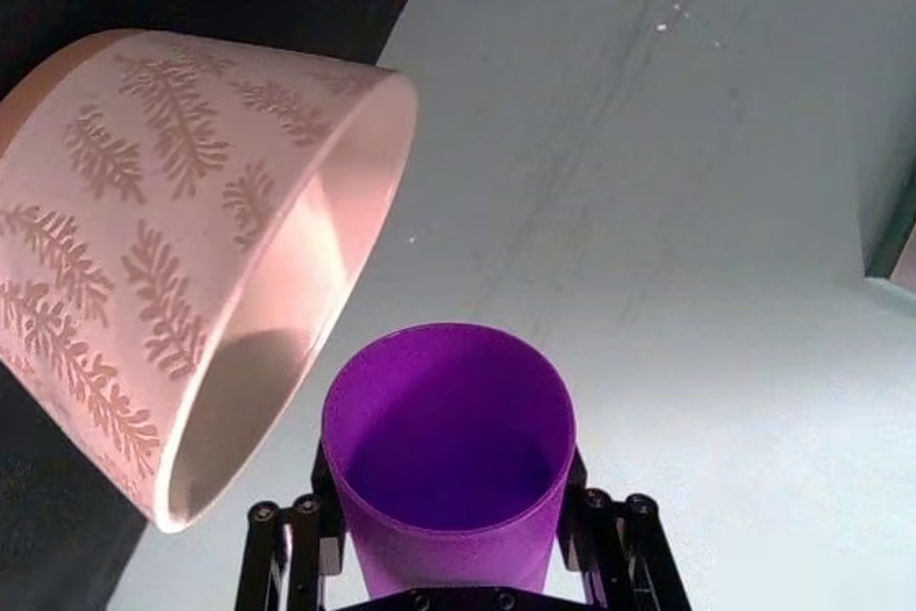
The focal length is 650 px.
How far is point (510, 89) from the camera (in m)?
0.703
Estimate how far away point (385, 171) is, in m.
0.221
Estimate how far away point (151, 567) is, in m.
0.721
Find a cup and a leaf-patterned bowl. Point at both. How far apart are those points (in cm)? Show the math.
Cup: pixel (446, 456), depth ≈ 16.4 cm
Leaf-patterned bowl: pixel (90, 202), depth ≈ 13.0 cm
Gap in the image plane ≈ 9.8 cm
Depth gap = 16.4 - 13.0 = 3.4 cm
Distance = √(gap in the image plane² + depth gap²) = √(9.8² + 3.4²) = 10.4 cm
